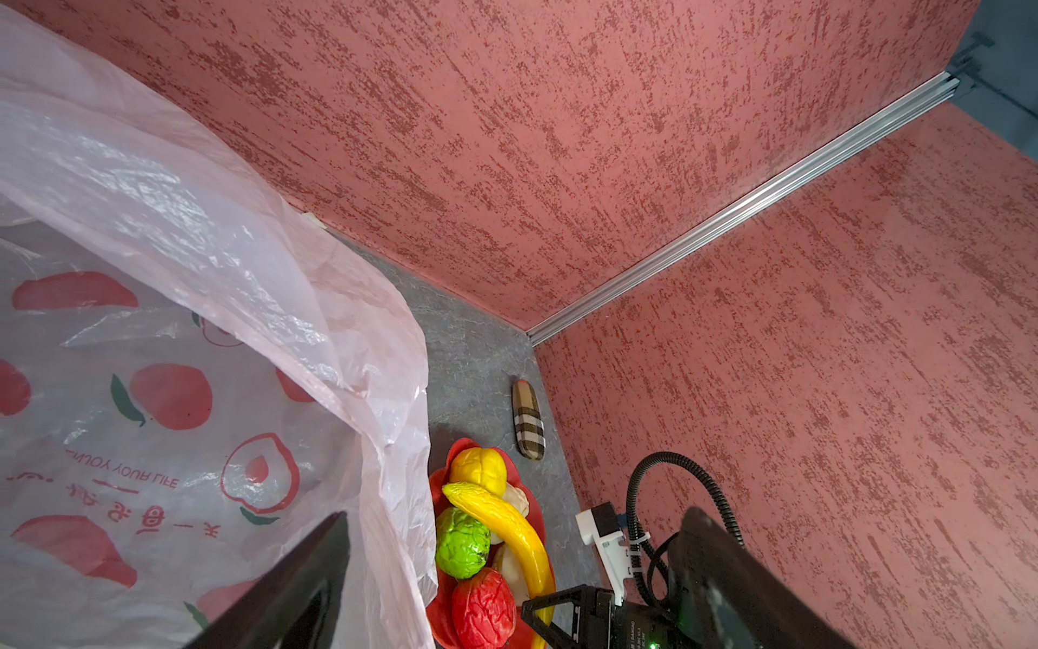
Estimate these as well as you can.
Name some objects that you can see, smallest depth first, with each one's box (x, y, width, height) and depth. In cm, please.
- yellow bell pepper: [442, 482, 114, 167]; 42.2 cm
- yellow bell pepper: [448, 448, 59, 49]; 46.2 cm
- plaid eyeglass case: [513, 380, 32, 81]; 69.9 cm

